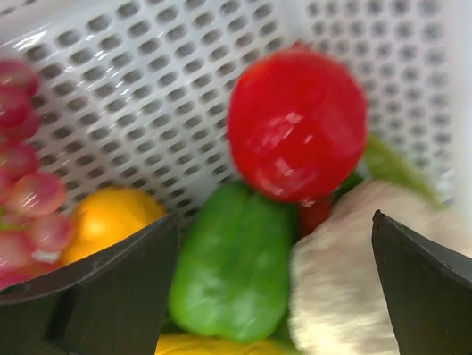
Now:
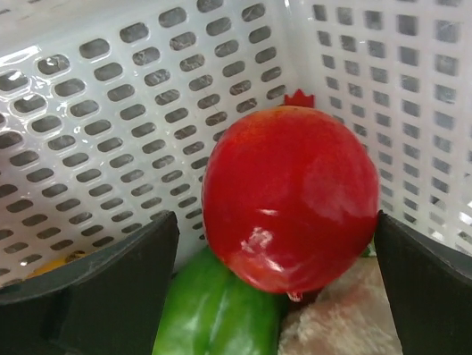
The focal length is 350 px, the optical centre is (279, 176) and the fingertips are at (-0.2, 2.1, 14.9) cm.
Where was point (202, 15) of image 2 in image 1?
out of view
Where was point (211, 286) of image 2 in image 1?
[232, 208]
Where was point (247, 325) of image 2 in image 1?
[266, 235]
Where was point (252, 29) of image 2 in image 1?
out of view
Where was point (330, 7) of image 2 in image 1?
out of view
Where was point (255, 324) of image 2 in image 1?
[273, 235]
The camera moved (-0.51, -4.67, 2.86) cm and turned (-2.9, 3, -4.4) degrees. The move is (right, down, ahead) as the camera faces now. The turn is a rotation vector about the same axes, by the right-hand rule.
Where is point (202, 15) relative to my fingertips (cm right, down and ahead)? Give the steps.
In image 1: out of view, so can't triangulate
Depth by eye ≈ 13.8 cm
Right of the camera = (x - centre x) × depth / focal length = (202 - 279) × 13.8 / 350 = -3.0 cm
Down from the camera = (y - centre y) × depth / focal length = (15 - 176) × 13.8 / 350 = -6.3 cm
Offset = (right, down, depth) - fingertips = (-3.0, -6.3, 13.8) - (-0.2, 2.1, 14.9) = (-2.8, -8.4, -1.1) cm
Would the fingertips close on that exact spot? no
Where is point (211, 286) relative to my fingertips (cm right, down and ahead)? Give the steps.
In image 1: (232, 208)
Lens distortion: small
With the camera's turn undone = (232, 208) rotated by (2.9, -3, 4.4) degrees = (212, 186)
Disparity in y = 186 - 286 = -100 px
Pixels from centre = 186 - 176 = 10 px
Depth = (focal length × move down - pixels from centre × move ahead) / disparity = (350 × (-4.67) - 10 × 2.86) / (-100) = (-1634.5 - 28.6) / (-100) = -1663.1 / (-100) = 16.6 cm
Right of the camera = (x - centre x) × depth / focal length = (211 - 279) × 16.6 / 350 = -3.2 cm
Down from the camera = (y - centre y) × depth / focal length = (286 - 176) × 16.6 / 350 = 5.2 cm
Offset = (right, down, depth) - fingertips = (-3.2, 5.2, 16.6) - (-0.2, 2.1, 14.9) = (-3.0, 3.1, 1.7) cm
Would the fingertips close on that exact spot? no
